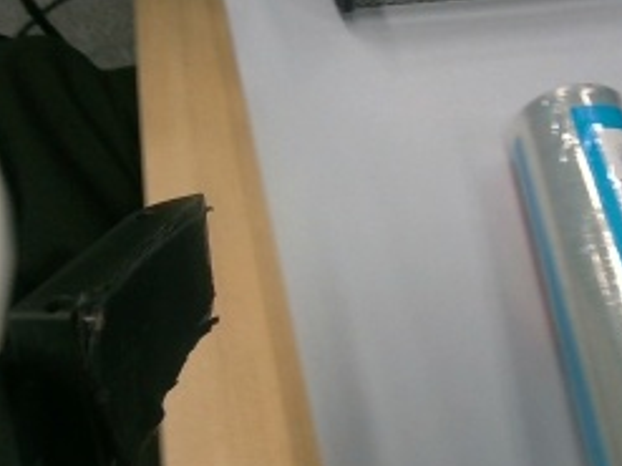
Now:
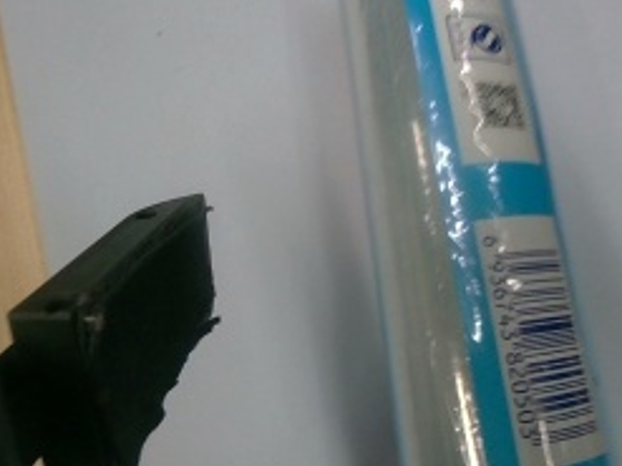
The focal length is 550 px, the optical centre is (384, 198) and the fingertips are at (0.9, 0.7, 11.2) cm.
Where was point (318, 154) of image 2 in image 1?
[494, 274]
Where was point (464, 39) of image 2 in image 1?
out of view
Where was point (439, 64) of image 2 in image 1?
[618, 213]
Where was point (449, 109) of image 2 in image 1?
out of view
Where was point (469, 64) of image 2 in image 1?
out of view
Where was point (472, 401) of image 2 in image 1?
out of view
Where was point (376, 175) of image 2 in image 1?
[565, 290]
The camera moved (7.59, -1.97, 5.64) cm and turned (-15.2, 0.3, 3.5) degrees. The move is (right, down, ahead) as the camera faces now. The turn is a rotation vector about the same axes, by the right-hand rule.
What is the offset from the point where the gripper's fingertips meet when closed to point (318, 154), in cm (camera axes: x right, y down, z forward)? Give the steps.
Match in image 1: (494, 274)
Lens distortion: small
Without the rotation = (494, 274) rotated by (15.2, -0.3, -3.5) degrees = (491, 121)
Parallax in x = 491 - 318 = 173 px
Pixels from centre = 491 - 384 = 107 px
Depth = (focal length * move right - pixels from centre * move ahead) / parallax = (550 * 7.59 - 107 * 5.64) / 173 = (4174.5 - 603.48) / 173 = 3571.02 / 173 = 20.6 cm
Right of the camera = (x - centre x) * depth / focal length = (318 - 384) * 20.6 / 550 = -2.5 cm
Down from the camera = (y - centre y) * depth / focal length = (154 - 198) * 20.6 / 550 = -1.6 cm
From the fingertips = (right, down, depth) - fingertips = (-2.5, -1.6, 20.6) - (0.9, 0.7, 11.2) = (-3.4, -2.3, 9.4) cm
Would closing now pinch that exact spot? no
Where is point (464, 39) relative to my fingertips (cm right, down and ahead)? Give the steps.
Match in image 1: out of view, so can't triangulate
Depth by eye: about 16.3 cm
Right of the camera = (x - centre x) * depth / focal length = (464 - 384) * 16.3 / 550 = 2.4 cm
Down from the camera = (y - centre y) * depth / focal length = (39 - 198) * 16.3 / 550 = -4.7 cm
From the fingertips = (right, down, depth) - fingertips = (2.4, -4.7, 16.3) - (0.9, 0.7, 11.2) = (1.5, -5.4, 5.1) cm
Would closing now pinch that exact spot? no
